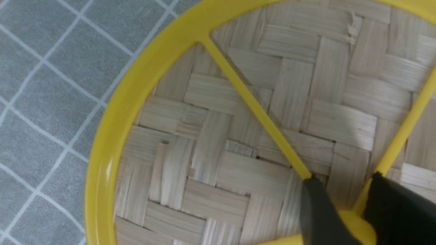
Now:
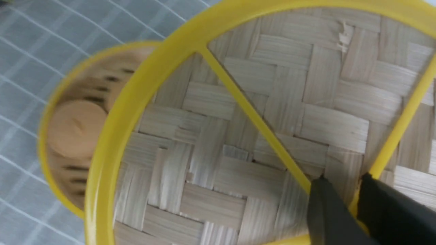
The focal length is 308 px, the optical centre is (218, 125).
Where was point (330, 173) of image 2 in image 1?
moved
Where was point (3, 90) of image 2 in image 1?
[37, 74]
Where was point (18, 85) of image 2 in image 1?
[60, 67]
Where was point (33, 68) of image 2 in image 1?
[84, 37]
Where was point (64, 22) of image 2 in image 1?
out of view
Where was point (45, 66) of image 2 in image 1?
[104, 34]
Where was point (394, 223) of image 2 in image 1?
on the gripper
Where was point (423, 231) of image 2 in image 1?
on the gripper
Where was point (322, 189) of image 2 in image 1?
on the gripper
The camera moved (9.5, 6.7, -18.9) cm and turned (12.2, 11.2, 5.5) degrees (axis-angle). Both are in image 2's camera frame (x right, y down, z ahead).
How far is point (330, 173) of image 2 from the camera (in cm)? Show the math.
Same point in image 1: it moved, so can't triangulate
Depth by eye ≈ 14.0 cm
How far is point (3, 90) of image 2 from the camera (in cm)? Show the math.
Same point in image 1: (37, 74)
Lens distortion: small
With the camera's turn undone = (37, 74) rotated by (-12.2, -11.2, -5.5) degrees = (-56, 161)
Shift in y = 161 - 90 = 71 px
Pixels from centre = 161 - 125 = 36 px
Depth = (focal length * move down - pixels from centre * move ahead) / shift = (308 * 6.7 - 36 * (-18.9)) / 71 = (2063.6 - (-680.4)) / 71 = 2744 / 71 = 38.6 cm
